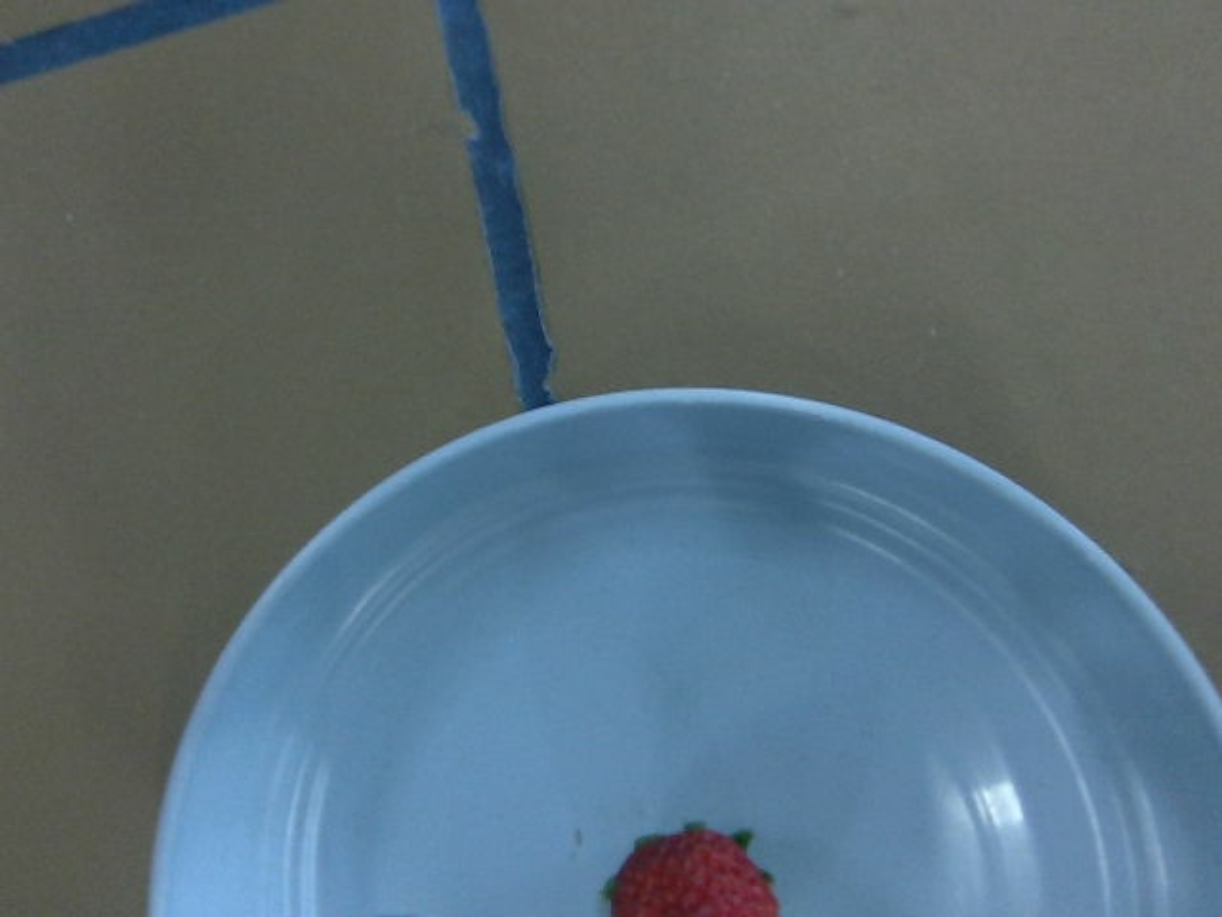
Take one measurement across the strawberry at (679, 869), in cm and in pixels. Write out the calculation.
Physical size ~ 2.8 cm
Edges: (619, 869), (762, 869)
Apparent size = 762 - 619 = 143 px
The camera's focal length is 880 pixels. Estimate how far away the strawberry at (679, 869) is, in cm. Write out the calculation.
Depth = focal length * physical size / apparent size = 880 * 2.8 / 143 = 17.2 cm
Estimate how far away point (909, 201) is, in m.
0.18
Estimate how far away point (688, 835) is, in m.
0.17
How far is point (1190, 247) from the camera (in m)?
0.17
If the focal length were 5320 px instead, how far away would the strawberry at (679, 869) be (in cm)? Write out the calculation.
Depth = focal length * physical size / apparent size = 5320 * 2.8 / 143 = 104.2 cm
